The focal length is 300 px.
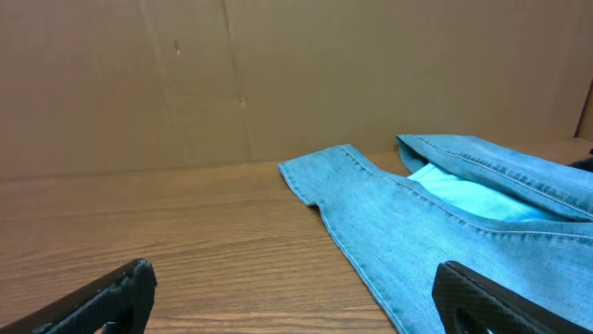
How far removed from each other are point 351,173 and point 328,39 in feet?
0.803

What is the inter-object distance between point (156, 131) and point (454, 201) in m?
0.559

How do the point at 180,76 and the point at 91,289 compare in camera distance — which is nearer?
the point at 91,289

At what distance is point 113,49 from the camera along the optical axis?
0.550 meters

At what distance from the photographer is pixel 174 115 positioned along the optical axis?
23.74 inches

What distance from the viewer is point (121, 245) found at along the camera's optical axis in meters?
0.425

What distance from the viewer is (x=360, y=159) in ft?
1.855

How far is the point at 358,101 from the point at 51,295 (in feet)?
1.799

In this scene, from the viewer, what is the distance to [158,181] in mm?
606

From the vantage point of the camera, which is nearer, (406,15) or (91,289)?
(91,289)

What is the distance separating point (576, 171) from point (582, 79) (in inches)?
11.26

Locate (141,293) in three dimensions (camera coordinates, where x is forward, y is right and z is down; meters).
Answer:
(0.088, -0.045, 0.038)

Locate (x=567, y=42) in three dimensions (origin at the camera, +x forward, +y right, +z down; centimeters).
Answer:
(53.4, 49.0, -22.1)

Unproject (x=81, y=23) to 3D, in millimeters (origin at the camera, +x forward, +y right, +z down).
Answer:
(531, -379, -253)

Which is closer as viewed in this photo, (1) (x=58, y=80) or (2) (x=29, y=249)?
(2) (x=29, y=249)

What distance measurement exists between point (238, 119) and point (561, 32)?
0.607 metres

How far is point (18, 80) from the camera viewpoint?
57.6cm

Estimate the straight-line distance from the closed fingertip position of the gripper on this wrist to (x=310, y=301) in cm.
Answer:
23.9

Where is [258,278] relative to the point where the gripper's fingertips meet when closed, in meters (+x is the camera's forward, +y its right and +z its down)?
(0.249, -0.041, 0.095)

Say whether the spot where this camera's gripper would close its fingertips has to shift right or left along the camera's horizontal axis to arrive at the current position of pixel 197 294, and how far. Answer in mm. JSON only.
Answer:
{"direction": "left", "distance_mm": 106}

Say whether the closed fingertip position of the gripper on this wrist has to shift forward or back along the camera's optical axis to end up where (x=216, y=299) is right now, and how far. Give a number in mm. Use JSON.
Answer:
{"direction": "forward", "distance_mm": 229}

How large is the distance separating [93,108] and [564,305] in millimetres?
758

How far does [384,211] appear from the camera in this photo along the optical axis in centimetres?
42.7

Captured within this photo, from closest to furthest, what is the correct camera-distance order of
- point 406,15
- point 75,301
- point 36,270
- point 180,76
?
1. point 75,301
2. point 36,270
3. point 406,15
4. point 180,76

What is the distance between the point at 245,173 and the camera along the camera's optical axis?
600mm

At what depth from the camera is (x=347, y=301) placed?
30.5 cm

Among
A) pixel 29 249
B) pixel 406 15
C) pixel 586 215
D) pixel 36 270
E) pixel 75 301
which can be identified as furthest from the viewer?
pixel 406 15
